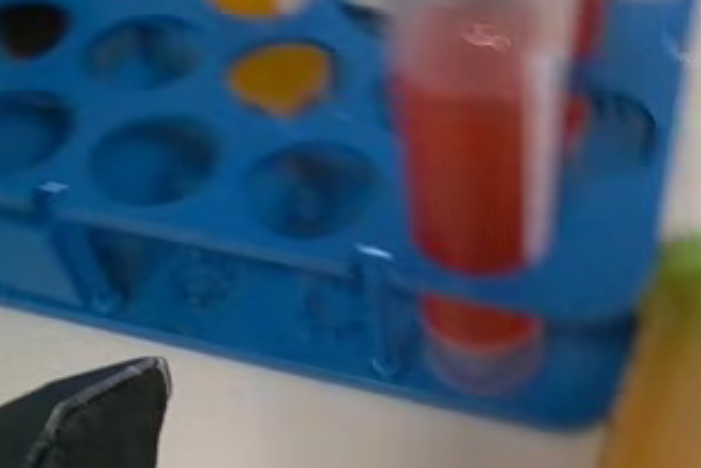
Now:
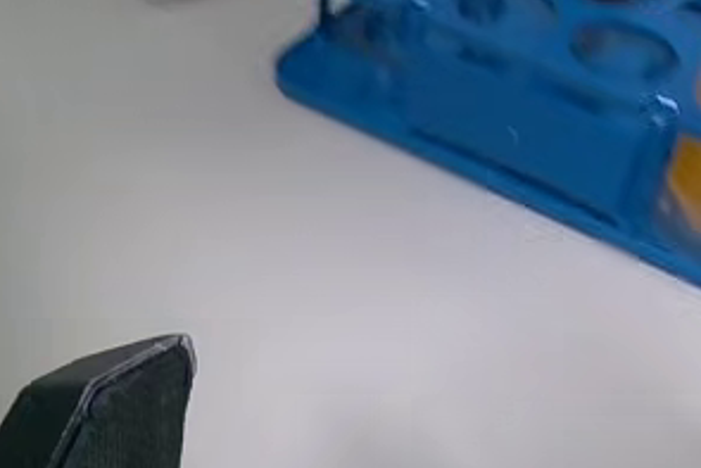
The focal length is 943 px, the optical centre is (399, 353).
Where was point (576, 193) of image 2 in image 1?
[32, 289]
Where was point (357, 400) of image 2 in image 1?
out of view
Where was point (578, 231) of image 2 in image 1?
[57, 323]
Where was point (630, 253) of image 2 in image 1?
[113, 334]
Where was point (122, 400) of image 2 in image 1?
on the gripper
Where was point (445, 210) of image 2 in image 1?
out of view
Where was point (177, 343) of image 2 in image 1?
on the gripper
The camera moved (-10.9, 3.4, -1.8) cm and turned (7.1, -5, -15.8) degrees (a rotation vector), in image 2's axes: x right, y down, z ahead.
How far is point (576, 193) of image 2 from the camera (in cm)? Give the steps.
Match in image 1: (32, 289)
Lens distortion: small
Corrected for the turn = (32, 289) rotated by (-7.1, 5, 15.8) degrees = (139, 322)
Disparity in x = 139 - 576 = -437 px
Pixels from centre = 139 - 399 = -260 px
Depth = (focal length * move right - pixels from centre * move ahead) / disparity = (943 * (-10.9) - (-260) * (-1.8)) / (-437) = (-10278.7 - 468) / (-437) = -10746.7 / (-437) = 24.6 cm
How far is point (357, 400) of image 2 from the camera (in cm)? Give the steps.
Match in image 1: out of view, so can't triangulate
Depth by eye ≈ 20.6 cm
